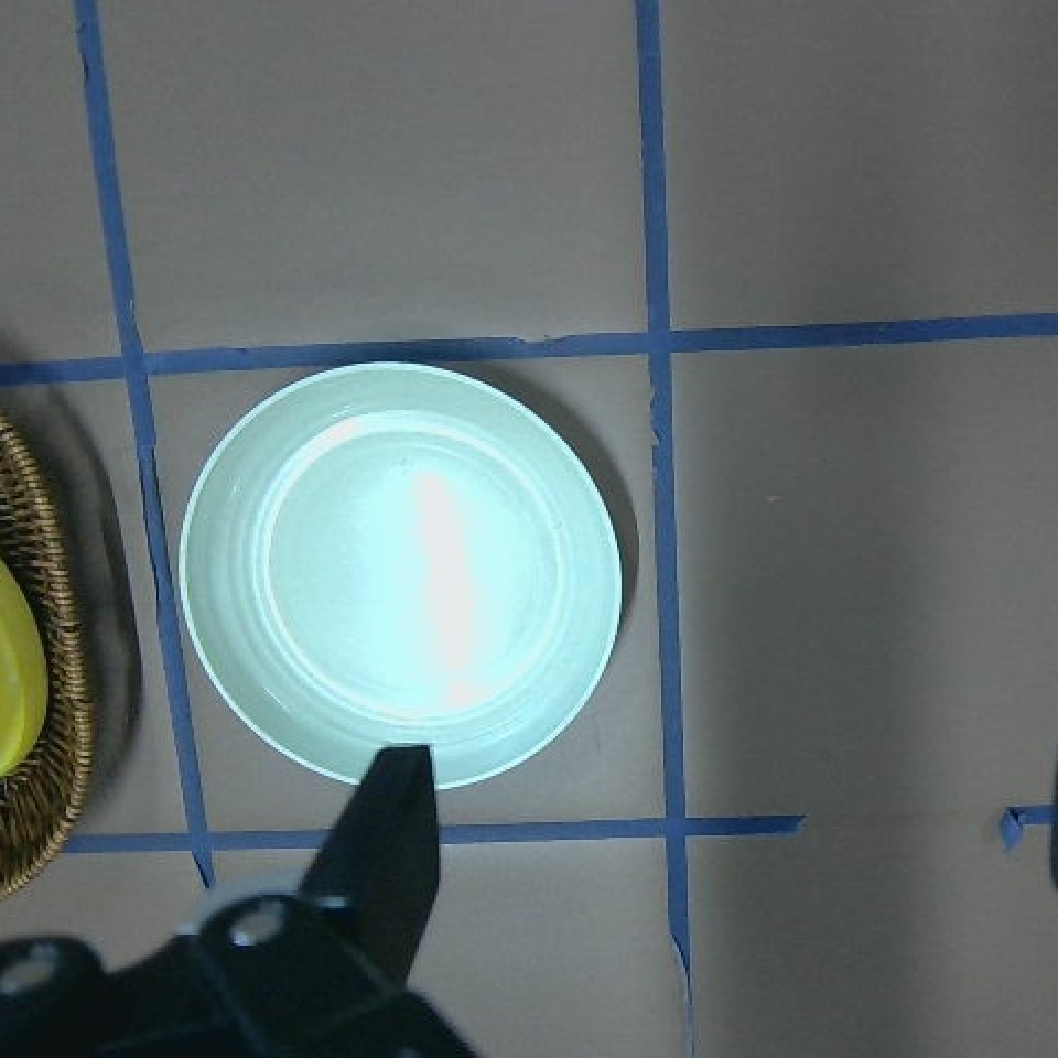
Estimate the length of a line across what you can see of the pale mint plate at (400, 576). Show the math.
Actual span: about 20.0 cm
Edge pixels: (176, 560), (623, 590)
Apparent span = sqrt((623 - 176)^2 + (590 - 560)^2) = 448 px
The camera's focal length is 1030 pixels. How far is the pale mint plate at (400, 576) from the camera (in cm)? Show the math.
Depth = focal length * actual span / apparent span = 1030 * 20.0 / 448 = 46.0 cm
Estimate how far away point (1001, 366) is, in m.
0.463
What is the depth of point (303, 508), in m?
0.470
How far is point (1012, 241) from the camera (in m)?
0.452
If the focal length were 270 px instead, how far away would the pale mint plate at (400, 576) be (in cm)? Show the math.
Depth = focal length * actual span / apparent span = 270 * 20.0 / 448 = 12.1 cm
